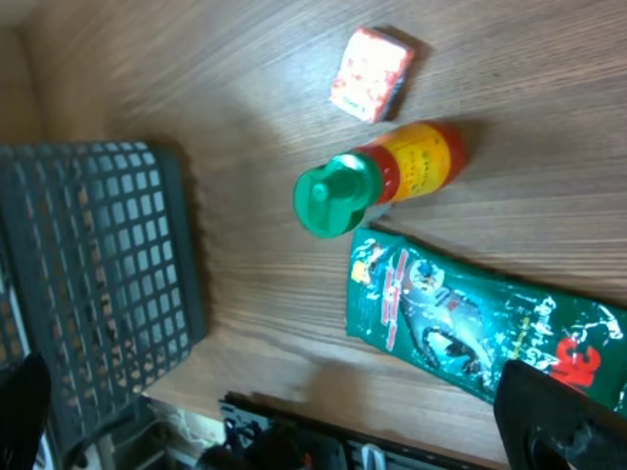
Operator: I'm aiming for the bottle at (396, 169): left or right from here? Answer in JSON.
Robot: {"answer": "right"}
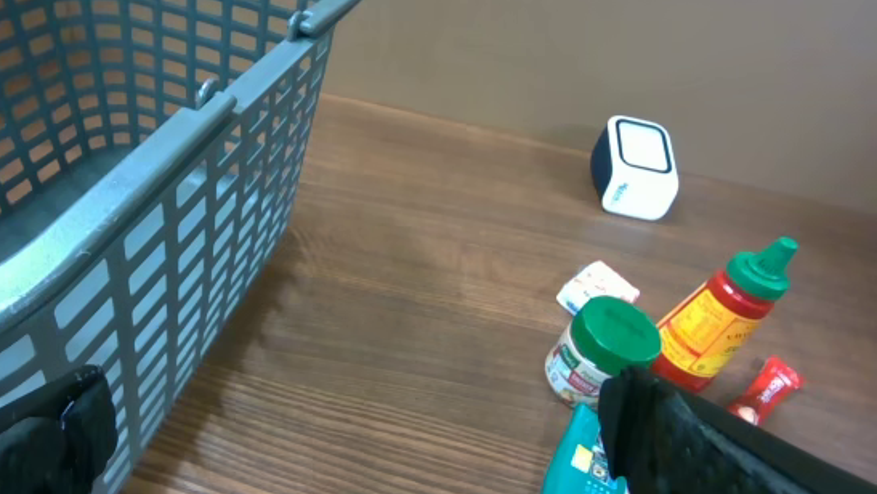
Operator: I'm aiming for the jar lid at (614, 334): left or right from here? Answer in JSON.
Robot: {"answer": "right"}
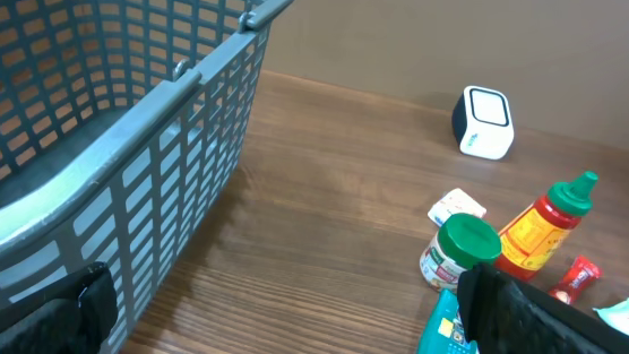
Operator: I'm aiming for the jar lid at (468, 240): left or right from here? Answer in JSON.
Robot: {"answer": "right"}
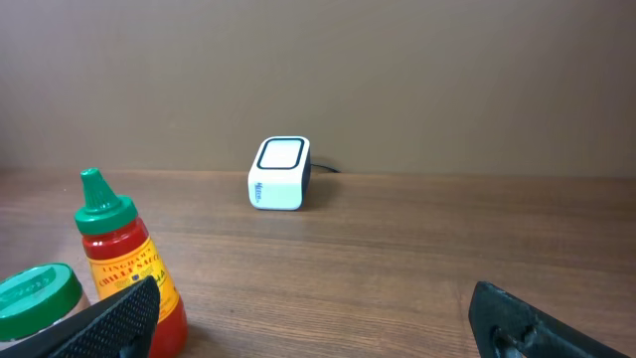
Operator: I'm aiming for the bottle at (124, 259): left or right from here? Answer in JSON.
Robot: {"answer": "left"}
